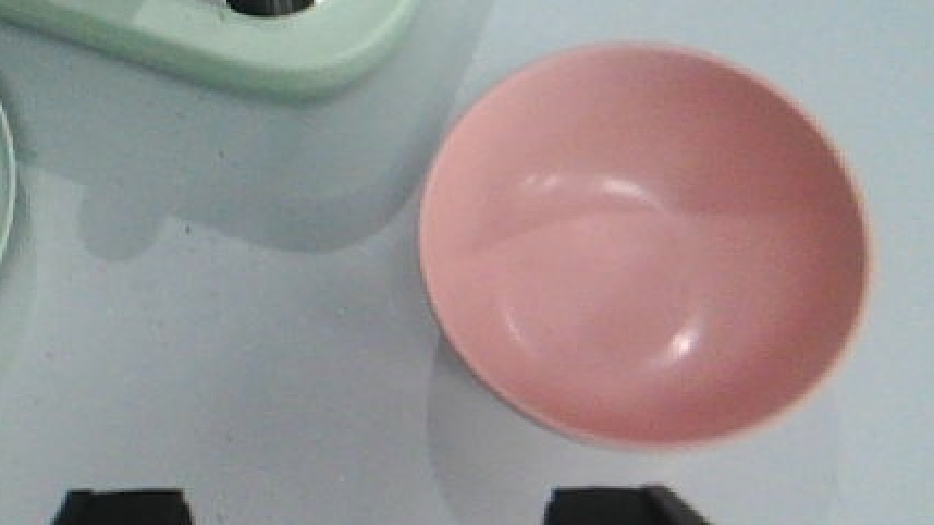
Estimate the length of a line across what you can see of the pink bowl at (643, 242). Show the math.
True size ≈ 13.9 cm
Edge pixels: (421, 246), (865, 246)
Apparent size = 865 - 421 = 444 px
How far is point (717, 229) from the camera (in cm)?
36.9
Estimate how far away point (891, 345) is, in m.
0.374
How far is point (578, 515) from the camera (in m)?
0.107
